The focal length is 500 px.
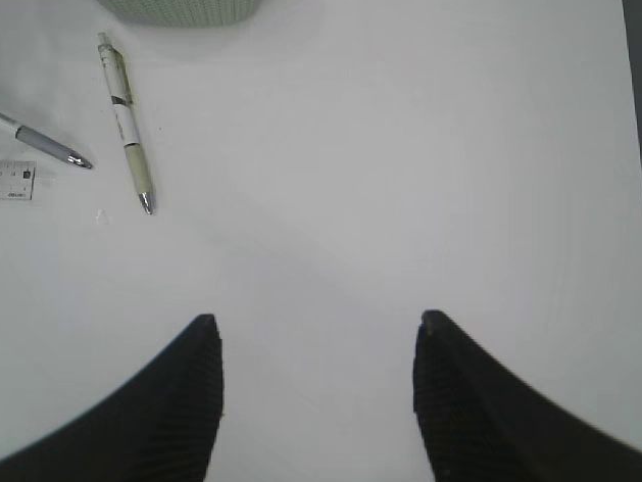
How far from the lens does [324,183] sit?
0.406m

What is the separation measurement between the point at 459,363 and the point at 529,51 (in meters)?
0.419

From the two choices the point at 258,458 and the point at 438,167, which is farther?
the point at 438,167

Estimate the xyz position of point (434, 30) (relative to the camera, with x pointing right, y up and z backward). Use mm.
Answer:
(97, 181, -427)

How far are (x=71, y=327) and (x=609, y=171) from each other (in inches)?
17.82

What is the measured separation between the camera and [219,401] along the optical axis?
116 mm

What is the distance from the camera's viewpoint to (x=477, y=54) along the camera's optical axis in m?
0.429

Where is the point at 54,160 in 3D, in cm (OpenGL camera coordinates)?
(-20.5, 6.2, -38.7)

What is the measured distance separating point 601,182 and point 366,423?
0.922 ft

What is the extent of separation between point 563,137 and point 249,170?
0.883 feet

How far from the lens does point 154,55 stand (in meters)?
0.403

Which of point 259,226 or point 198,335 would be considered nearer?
point 198,335

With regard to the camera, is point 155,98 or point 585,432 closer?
point 585,432

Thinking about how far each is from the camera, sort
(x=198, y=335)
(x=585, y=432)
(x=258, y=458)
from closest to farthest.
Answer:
(x=585, y=432), (x=198, y=335), (x=258, y=458)

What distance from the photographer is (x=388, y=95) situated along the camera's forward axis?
1.371 feet

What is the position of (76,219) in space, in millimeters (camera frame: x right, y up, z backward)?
(-187, 17, -385)

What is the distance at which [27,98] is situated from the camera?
0.390 meters

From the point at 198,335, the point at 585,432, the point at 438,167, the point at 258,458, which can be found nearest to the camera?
the point at 585,432

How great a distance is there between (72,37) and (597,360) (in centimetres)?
49.7

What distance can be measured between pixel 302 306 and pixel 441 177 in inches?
6.17

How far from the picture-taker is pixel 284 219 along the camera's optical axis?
1.314 feet

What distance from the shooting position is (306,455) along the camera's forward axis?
1.270ft

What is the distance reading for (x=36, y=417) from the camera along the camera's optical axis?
37.1 centimetres
